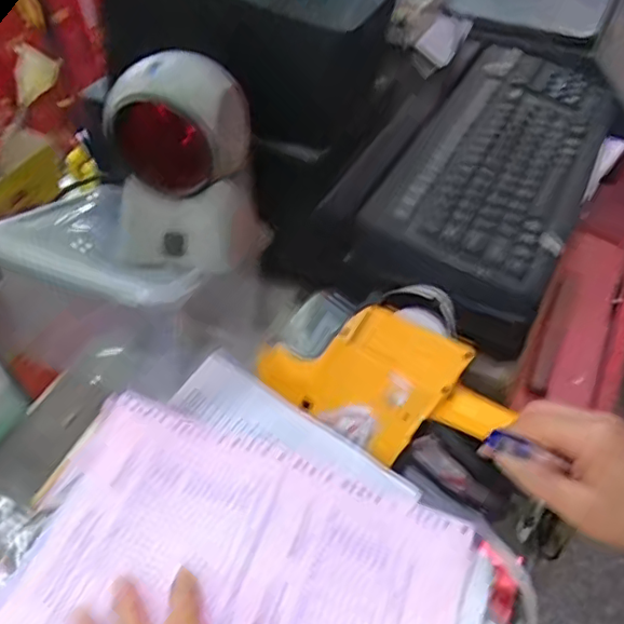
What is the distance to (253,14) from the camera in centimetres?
42.4

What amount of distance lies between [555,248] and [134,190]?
34.5 centimetres

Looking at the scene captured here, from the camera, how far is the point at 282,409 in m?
0.493

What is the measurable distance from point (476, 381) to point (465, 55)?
0.372 m

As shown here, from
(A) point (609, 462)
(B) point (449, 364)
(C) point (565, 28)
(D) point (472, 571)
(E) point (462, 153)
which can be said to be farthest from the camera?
(C) point (565, 28)

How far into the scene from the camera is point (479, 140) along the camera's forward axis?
584mm

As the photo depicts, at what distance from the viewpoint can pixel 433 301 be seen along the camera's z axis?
491mm

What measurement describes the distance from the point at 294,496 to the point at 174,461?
9.5 cm

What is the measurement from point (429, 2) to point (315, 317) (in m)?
0.370

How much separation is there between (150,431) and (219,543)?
4.13 inches

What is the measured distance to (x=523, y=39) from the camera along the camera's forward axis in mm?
805

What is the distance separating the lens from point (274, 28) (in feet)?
1.388

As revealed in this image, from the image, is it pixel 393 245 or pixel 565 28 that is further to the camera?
pixel 565 28

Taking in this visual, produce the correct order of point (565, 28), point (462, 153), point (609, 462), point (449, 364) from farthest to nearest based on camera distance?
1. point (565, 28)
2. point (462, 153)
3. point (449, 364)
4. point (609, 462)

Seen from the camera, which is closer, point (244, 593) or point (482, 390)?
point (244, 593)

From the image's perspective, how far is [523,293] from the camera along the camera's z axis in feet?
1.589

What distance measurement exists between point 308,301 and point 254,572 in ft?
0.710

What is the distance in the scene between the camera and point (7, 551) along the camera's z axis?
406 millimetres

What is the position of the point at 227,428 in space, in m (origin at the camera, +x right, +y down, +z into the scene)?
(-0.064, 0.088, 0.469)

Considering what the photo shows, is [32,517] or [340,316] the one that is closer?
[32,517]

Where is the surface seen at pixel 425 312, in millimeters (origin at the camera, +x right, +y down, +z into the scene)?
(91, 0, 493)

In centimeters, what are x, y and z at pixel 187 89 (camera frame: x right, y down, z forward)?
(-7.8, -14.0, 38.7)

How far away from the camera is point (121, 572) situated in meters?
0.405
